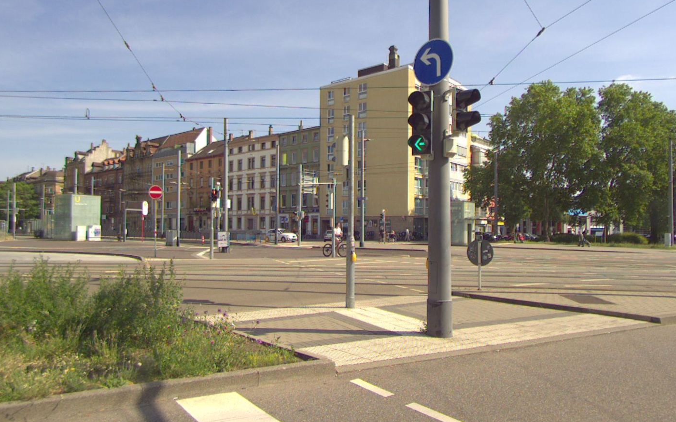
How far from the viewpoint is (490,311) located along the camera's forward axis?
8263 millimetres

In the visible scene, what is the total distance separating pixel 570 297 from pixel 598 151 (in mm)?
55307

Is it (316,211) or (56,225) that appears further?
(316,211)

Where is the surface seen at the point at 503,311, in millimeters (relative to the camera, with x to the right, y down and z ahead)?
(2831, 1660, 8304)

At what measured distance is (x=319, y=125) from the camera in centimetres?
7407

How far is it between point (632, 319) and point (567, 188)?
222ft

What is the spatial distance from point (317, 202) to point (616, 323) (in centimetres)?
6716

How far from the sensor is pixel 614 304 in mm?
8681

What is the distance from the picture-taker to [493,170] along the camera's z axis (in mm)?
59414

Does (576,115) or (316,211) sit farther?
(316,211)

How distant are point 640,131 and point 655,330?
61.1 meters

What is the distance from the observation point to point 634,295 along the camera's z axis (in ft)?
32.6

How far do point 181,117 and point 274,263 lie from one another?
6.56 meters

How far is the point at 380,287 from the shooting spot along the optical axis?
11705 millimetres

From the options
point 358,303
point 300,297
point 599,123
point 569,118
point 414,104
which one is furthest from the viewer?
point 599,123

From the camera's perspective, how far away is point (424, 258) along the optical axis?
6631 millimetres

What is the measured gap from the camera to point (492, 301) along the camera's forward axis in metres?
9.52

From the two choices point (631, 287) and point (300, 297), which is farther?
point (631, 287)

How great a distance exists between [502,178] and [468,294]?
54562mm

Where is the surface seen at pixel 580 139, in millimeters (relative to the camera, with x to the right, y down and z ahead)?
(27063, -7666, 55150)

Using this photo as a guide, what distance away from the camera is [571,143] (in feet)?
190

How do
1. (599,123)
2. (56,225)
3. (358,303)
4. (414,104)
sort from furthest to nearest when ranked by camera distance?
1. (599,123)
2. (56,225)
3. (358,303)
4. (414,104)

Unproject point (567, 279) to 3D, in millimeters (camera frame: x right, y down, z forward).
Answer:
(6549, 1878, 14009)
